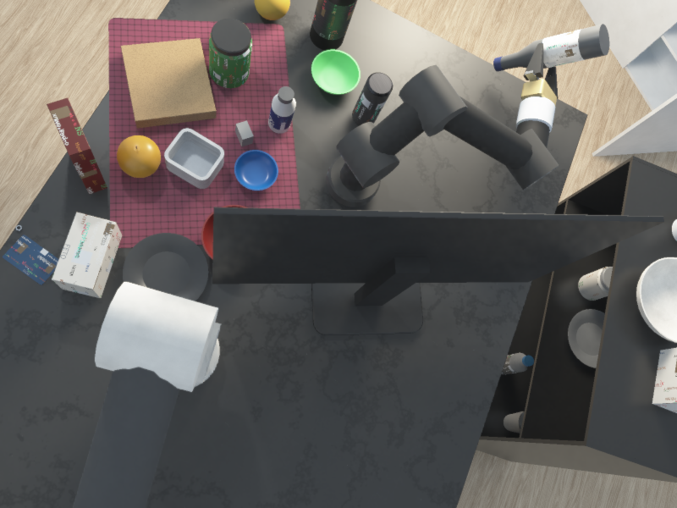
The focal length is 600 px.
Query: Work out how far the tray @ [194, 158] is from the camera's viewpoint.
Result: 1.183 meters
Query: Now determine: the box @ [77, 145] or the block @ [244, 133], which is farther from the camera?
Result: the block
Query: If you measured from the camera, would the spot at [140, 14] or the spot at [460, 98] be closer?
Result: the spot at [460, 98]
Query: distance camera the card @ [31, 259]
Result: 1.074 meters
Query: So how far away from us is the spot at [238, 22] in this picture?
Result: 1.141 meters
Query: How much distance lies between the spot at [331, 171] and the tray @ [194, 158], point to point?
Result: 0.271 meters
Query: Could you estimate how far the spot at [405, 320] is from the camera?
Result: 1.177 meters
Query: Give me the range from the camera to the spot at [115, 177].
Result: 1.144 meters
